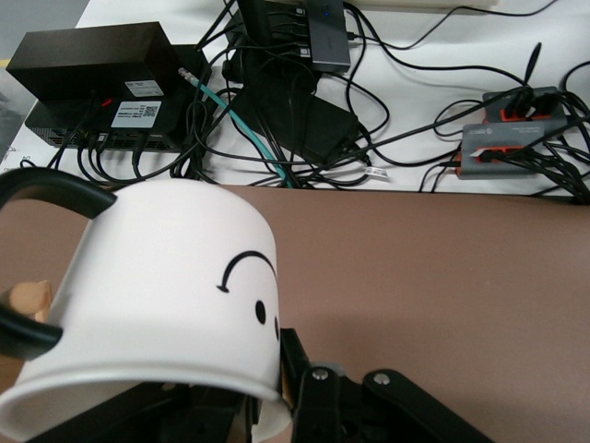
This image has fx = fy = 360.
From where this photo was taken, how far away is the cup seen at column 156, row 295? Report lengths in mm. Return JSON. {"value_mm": 109}
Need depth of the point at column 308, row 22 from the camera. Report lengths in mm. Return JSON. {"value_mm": 570}
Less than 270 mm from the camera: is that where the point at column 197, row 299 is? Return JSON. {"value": true}
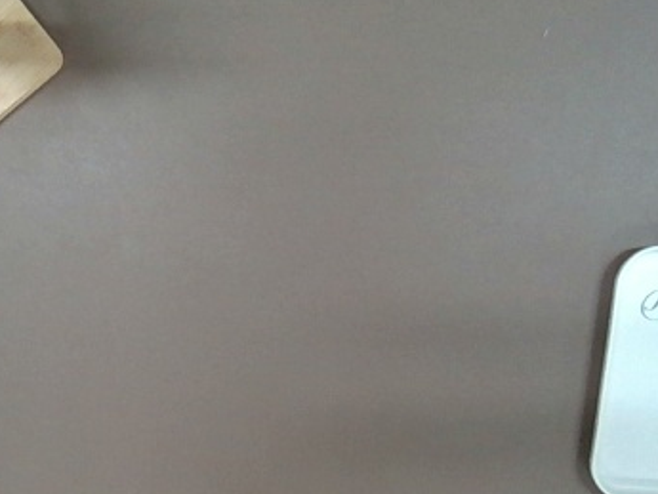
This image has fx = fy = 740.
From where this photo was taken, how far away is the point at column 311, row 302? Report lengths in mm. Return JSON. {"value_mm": 634}
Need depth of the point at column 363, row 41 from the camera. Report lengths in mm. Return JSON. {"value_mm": 635}
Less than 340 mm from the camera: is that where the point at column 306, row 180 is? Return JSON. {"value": false}
